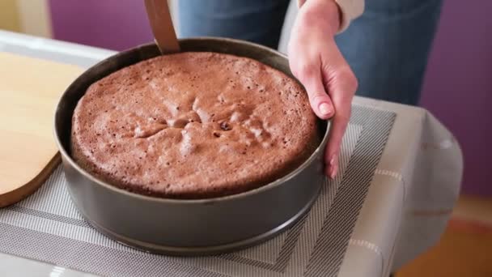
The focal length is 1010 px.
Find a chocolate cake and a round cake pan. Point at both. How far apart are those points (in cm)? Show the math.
Chocolate cake: at (192, 127), depth ≈ 95.5 cm
Round cake pan: at (188, 215), depth ≈ 88.0 cm
Offset in the image plane ≈ 7.7 cm
Depth offset = 95.5 - 88.0 = 7.5 cm
Straight-line distance = √(offset in the image plane² + depth offset²) = √(7.7² + 7.5²) = 10.7 cm
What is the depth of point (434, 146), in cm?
111.7
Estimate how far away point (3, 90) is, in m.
1.103
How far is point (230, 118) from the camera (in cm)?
96.9
